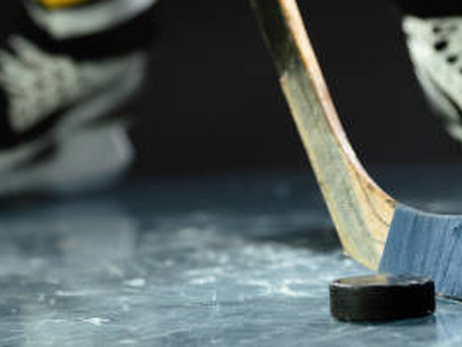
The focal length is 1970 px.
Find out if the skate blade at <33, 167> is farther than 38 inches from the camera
Yes
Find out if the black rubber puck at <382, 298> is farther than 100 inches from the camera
No
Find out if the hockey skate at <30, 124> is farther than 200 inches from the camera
No
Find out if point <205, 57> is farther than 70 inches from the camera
Yes
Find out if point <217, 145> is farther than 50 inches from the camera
Yes
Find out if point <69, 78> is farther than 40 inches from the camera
Yes
